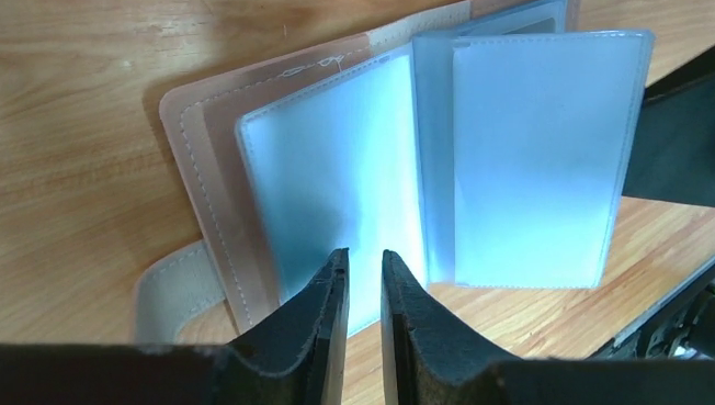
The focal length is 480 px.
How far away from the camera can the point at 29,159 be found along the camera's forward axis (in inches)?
3.97

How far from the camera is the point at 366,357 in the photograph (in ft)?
0.64

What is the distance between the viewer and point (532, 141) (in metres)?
0.14

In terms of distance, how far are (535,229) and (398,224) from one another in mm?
47

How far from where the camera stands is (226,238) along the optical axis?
13.1 centimetres

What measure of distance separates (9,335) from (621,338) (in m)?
0.41

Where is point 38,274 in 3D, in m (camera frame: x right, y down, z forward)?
(-0.074, 0.017, 0.110)

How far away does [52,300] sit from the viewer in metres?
0.11

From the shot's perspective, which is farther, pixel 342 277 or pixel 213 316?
pixel 213 316

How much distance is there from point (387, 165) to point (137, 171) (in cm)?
7.4

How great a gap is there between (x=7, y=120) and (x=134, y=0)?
35 millimetres

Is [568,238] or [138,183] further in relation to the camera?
[568,238]

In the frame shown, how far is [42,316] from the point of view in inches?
4.49

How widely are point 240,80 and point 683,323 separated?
0.49 meters

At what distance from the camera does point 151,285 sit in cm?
12.7

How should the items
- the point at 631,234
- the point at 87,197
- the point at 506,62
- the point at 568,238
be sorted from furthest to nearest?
the point at 631,234 → the point at 568,238 → the point at 506,62 → the point at 87,197

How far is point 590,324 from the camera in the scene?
32.9cm

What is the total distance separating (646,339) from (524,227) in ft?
1.07

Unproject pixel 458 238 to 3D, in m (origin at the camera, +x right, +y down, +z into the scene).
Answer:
(0.036, 0.013, 0.168)

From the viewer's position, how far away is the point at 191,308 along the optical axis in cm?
13.5

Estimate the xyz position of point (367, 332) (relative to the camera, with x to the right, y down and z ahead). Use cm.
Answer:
(0.4, 5.1, 18.8)

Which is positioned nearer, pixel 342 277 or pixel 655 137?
pixel 342 277

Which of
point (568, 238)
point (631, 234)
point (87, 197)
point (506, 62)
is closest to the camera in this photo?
point (87, 197)
